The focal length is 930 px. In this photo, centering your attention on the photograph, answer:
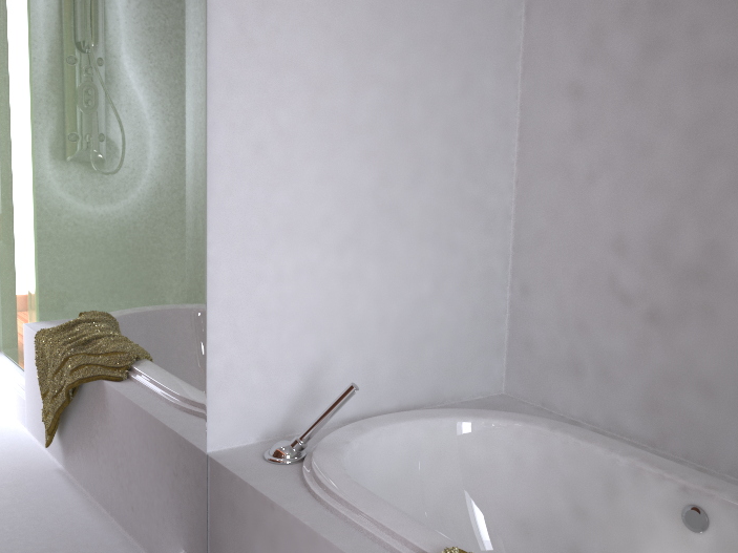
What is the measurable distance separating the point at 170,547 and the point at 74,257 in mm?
792

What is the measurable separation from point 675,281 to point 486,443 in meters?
0.69

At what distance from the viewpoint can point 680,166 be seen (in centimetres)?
239

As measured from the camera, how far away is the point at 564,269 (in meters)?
2.75

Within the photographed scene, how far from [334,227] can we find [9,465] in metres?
1.00

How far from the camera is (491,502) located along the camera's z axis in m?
2.64

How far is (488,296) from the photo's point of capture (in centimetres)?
291

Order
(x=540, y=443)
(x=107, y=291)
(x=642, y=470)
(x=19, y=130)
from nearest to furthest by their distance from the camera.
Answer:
(x=19, y=130), (x=107, y=291), (x=642, y=470), (x=540, y=443)

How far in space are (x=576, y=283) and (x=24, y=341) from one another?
4.98 ft

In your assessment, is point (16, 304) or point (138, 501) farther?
point (138, 501)

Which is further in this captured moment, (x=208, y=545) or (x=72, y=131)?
(x=208, y=545)

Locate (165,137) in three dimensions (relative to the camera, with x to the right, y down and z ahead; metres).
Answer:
(-0.48, -0.33, 2.20)

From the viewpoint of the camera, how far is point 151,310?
88.6 inches

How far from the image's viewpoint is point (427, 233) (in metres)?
2.73

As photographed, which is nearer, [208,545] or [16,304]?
[16,304]

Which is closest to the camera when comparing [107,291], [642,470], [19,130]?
[19,130]

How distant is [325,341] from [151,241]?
1.96 ft

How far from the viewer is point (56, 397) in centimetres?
215

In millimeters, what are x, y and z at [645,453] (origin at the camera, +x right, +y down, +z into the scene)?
(712, 457, 2396)

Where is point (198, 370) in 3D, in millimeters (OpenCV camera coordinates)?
(-427, 237, 2348)

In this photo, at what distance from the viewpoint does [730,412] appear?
7.64 ft

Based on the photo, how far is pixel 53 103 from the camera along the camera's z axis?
2.04 m

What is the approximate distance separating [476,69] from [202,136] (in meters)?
0.91
